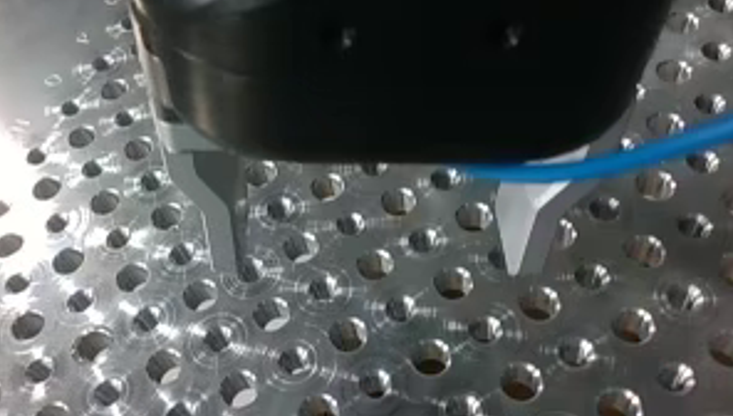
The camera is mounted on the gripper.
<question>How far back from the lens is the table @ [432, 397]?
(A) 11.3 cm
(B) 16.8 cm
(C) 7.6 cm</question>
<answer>B</answer>
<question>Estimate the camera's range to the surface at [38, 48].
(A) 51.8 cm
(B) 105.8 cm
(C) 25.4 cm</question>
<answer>C</answer>
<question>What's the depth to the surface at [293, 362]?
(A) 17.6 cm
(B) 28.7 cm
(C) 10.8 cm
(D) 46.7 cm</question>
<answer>A</answer>
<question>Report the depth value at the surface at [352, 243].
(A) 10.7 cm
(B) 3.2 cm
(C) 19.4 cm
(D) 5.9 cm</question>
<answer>C</answer>
